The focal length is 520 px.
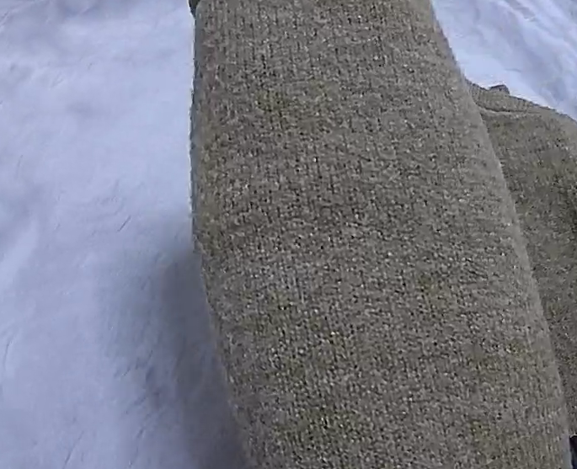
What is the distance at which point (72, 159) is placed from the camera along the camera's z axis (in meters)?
0.249

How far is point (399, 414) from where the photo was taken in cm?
8.4

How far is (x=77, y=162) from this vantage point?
246 millimetres

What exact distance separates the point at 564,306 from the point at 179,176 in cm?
18.8

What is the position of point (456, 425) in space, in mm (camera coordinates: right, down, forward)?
(29, 34, 83)

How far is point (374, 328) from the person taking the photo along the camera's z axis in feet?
0.294

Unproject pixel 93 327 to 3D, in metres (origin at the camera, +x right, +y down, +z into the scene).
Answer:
(-0.082, 0.034, 0.203)

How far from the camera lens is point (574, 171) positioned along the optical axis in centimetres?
15.7

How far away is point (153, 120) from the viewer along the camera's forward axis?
27.7 cm

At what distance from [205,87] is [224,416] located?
0.134 m

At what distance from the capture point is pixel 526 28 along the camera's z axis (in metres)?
0.444

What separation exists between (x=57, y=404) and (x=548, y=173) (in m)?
0.200

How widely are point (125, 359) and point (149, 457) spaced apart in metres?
0.040

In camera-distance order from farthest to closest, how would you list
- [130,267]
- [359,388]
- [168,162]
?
1. [168,162]
2. [130,267]
3. [359,388]

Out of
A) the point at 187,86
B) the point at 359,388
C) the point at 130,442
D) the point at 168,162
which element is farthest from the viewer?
the point at 187,86

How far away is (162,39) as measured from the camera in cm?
30.9

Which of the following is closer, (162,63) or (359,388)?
(359,388)

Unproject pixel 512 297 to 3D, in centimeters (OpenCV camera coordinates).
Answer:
(4.5, 1.2, 9.7)

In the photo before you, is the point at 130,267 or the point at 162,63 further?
the point at 162,63

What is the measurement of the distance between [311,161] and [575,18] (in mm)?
571

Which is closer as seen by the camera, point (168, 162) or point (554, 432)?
point (554, 432)

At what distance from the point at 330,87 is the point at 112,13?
0.264 m

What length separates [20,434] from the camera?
6.88 inches
